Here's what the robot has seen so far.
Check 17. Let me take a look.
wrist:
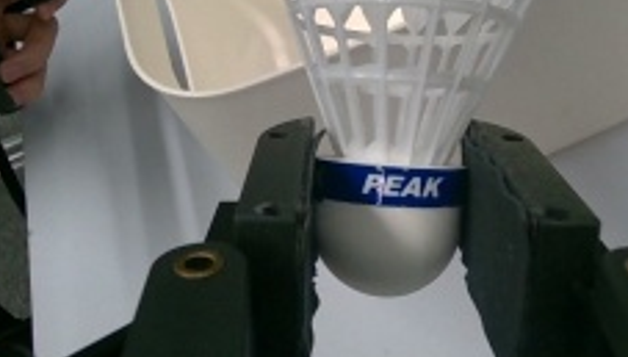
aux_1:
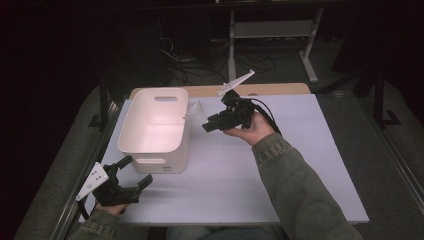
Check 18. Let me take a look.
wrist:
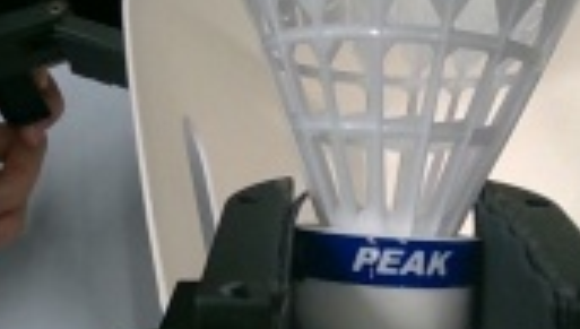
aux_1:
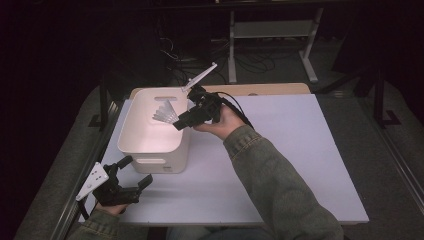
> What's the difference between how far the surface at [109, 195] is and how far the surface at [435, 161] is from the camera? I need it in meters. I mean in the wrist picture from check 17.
0.286 metres
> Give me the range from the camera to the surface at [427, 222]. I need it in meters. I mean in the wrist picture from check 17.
0.082 metres
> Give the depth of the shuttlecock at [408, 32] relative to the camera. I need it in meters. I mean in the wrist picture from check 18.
0.071 metres
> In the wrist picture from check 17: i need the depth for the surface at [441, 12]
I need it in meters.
0.068 metres
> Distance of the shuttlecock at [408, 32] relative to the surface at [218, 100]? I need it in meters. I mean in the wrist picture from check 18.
0.219 metres
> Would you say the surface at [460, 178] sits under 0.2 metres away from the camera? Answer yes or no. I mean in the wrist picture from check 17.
Yes
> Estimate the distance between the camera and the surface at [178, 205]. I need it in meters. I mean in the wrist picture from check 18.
0.207 metres
